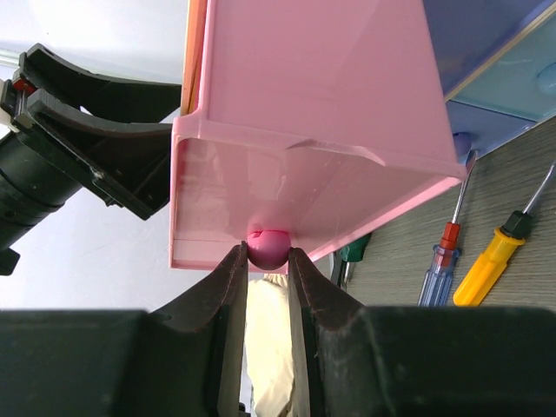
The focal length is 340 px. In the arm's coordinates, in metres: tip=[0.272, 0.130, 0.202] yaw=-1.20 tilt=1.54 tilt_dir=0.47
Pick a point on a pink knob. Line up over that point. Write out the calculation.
Pink knob: pixel (269, 247)
Where the gripper would land: (268, 253)
Offset right in the image: about 0.012 m
Offset up in the image: about -0.003 m
Image right, in the arm's axes = (cos(yaw), sin(yaw)) = (cos(-1.20), sin(-1.20)) = (0.362, -0.932)
Image up, in the arm's axes = (-sin(yaw), cos(yaw)) = (0.932, 0.362)
Move = offset right * image right + offset up * image up = 0.012 * (0.362, -0.932) + (-0.003) * (0.932, 0.362) = (0.002, -0.012) m
New position = tip + move = (0.272, 0.130) + (0.002, -0.012) = (0.274, 0.118) m
Distance to move = sqrt(0.002^2 + (-0.012)^2) = 0.012 m
Lined up before the move (within 0.02 m)? 0.012 < 0.02, so yes
